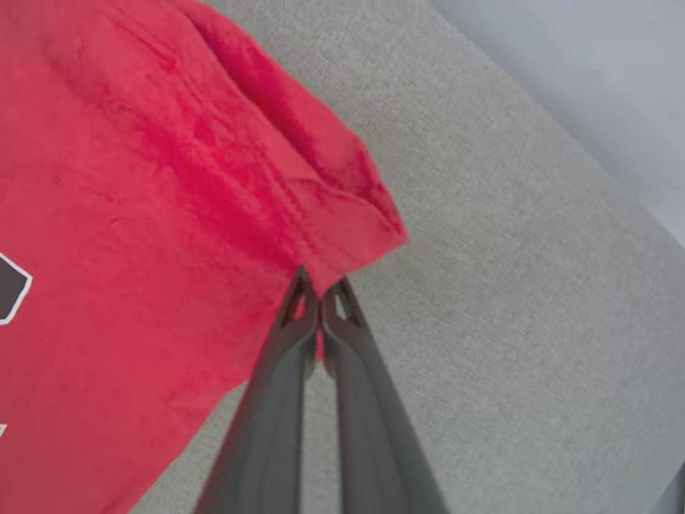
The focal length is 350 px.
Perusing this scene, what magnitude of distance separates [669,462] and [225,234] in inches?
15.33

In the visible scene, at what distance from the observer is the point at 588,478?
260mm

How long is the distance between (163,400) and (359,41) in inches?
8.52

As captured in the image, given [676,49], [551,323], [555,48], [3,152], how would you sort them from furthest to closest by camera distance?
[555,48] > [676,49] > [551,323] > [3,152]

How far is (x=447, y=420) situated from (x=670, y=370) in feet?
0.62

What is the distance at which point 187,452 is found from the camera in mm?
185

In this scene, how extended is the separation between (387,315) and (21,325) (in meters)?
0.19

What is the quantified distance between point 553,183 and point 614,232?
62 mm

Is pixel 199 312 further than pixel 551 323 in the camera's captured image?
No

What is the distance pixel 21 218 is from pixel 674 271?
41.6 centimetres

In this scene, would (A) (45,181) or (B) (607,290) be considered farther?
(B) (607,290)

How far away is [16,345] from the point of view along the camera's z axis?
0.16m

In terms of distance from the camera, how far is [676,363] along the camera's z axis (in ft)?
0.89

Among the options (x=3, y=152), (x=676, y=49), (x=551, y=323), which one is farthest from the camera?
(x=676, y=49)

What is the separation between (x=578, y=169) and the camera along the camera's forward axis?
0.753ft

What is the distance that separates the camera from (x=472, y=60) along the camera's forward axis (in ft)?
0.67

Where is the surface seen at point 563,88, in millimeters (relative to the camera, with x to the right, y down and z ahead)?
(212, -161, 343)

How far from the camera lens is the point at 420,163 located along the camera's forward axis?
196mm

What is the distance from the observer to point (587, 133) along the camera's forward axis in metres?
0.37

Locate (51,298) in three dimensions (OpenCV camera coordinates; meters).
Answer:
(-0.144, 0.021, 0.159)

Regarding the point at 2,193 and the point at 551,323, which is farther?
the point at 551,323

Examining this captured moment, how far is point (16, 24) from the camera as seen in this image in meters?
0.14

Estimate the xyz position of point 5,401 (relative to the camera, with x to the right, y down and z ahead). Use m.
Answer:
(-0.172, 0.074, 0.160)
